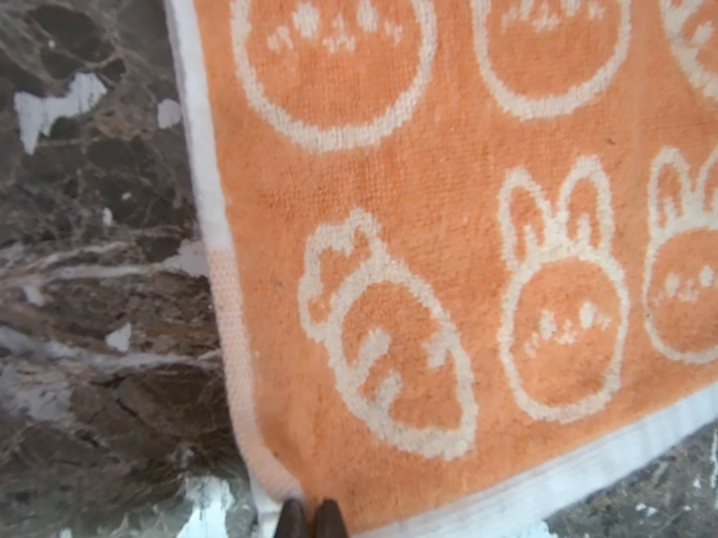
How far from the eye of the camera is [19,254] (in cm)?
8.4

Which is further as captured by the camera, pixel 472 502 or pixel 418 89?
pixel 472 502

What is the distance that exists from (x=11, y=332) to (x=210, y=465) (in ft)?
0.188

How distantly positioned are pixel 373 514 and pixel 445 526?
0.026 meters

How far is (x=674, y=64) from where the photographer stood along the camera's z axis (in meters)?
0.136

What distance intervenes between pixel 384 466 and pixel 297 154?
83 millimetres

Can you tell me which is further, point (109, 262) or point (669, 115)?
point (669, 115)

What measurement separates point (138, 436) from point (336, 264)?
2.58 inches

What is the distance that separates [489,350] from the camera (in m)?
0.126

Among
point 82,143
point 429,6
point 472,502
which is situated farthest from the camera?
point 472,502

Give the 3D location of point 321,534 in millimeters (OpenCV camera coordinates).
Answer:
(-8, 48, 78)

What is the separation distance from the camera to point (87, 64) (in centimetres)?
8.6

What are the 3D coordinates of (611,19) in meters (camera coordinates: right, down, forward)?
(0.068, -0.063, 0.126)

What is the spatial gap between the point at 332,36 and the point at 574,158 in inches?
2.98

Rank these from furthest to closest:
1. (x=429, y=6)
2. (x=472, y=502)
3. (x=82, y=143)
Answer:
(x=472, y=502), (x=429, y=6), (x=82, y=143)

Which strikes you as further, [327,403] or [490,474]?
[490,474]

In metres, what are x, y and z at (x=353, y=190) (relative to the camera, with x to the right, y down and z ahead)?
(-0.002, -0.018, 0.107)

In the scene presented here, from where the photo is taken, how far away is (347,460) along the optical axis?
113 millimetres

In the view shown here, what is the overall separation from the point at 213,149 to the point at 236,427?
0.064m

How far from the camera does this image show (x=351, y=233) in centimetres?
10.8

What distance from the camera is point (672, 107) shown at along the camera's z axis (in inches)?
5.43

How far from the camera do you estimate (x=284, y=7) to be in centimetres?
9.6

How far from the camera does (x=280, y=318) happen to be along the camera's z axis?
104mm
